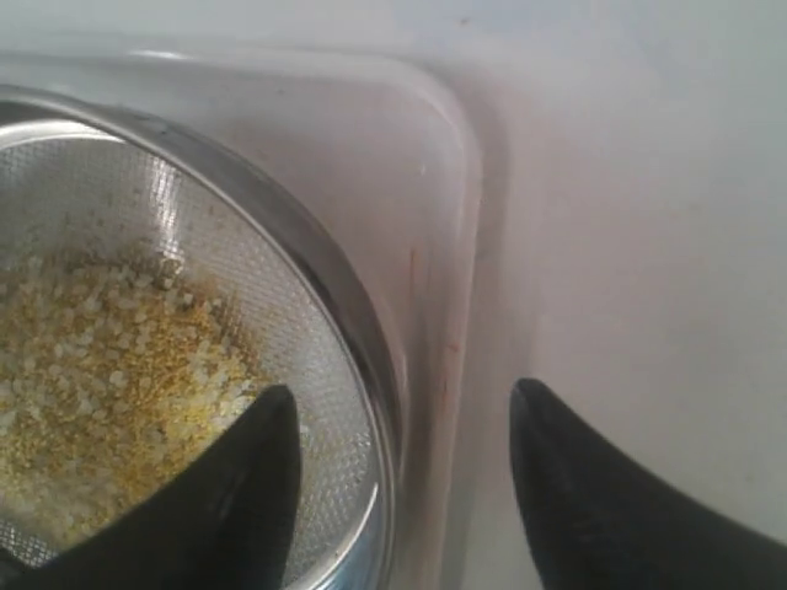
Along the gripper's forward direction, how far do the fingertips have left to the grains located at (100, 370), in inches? 3.1 inches.
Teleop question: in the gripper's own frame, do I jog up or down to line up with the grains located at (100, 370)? Down.
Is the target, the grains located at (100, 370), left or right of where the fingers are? Left.
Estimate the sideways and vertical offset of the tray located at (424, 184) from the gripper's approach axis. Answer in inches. Right 0.4 inches, then up 1.4 inches.
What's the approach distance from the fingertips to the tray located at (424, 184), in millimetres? 74 millimetres.
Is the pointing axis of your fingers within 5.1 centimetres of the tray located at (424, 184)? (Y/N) Y.
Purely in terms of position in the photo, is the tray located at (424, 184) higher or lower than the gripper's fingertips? Higher.
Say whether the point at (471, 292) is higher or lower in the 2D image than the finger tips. Higher.
